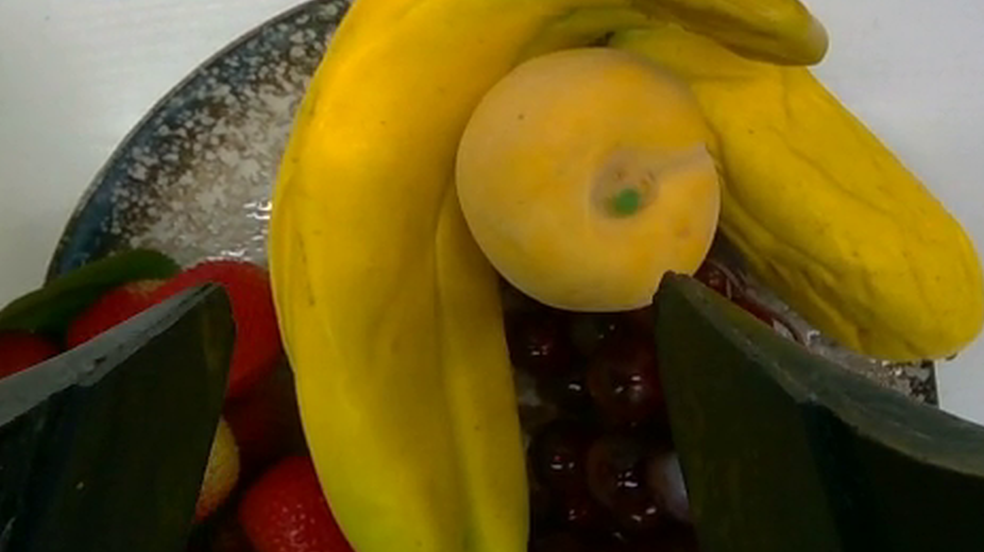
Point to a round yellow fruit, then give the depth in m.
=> (585, 175), 0.180 m
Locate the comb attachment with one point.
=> comb attachment not found
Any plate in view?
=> yes
